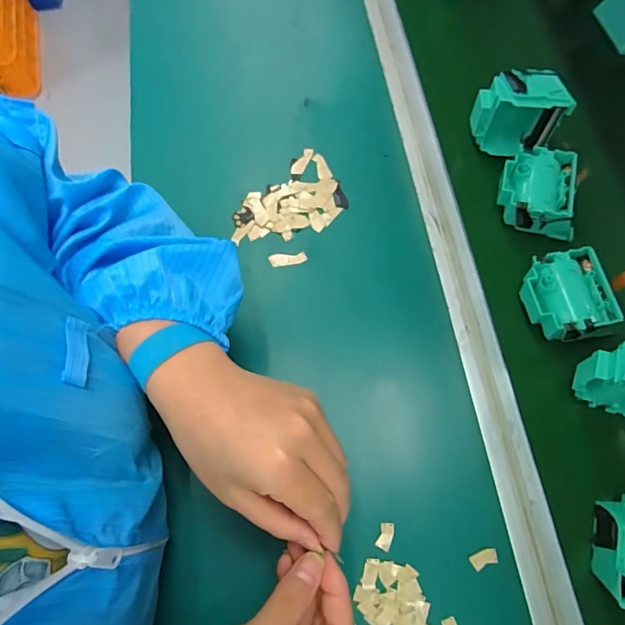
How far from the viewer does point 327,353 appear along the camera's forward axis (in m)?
0.42

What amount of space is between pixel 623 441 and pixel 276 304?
0.34 metres

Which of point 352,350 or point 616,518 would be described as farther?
point 352,350

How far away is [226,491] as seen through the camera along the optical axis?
24.9cm

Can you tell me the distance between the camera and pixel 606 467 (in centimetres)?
38.7

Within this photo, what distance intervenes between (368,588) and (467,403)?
17.3cm

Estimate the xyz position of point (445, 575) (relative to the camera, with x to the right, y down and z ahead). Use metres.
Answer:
(0.103, 0.204, 0.331)

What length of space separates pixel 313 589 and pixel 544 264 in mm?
328

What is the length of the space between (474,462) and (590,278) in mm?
190

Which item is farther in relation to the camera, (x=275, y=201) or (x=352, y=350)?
(x=275, y=201)

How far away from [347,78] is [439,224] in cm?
22.6

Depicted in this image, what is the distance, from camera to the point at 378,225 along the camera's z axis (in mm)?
471

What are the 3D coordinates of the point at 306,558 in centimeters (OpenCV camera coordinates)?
(-0.4, 15.0, 26.0)

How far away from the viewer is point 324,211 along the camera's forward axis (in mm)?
479

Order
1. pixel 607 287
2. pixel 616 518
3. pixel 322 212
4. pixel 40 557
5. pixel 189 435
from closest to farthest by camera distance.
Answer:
1. pixel 40 557
2. pixel 189 435
3. pixel 616 518
4. pixel 607 287
5. pixel 322 212

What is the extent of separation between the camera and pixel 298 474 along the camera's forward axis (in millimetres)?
235

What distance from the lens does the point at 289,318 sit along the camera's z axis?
1.427ft

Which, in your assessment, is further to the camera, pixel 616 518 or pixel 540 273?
pixel 540 273

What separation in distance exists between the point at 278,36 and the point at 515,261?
0.41 m

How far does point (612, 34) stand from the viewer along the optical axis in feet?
1.78

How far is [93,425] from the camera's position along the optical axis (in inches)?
9.67

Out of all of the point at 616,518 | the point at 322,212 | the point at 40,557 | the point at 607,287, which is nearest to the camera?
the point at 40,557

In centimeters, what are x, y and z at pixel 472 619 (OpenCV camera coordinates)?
(12.0, 23.0, 31.8)
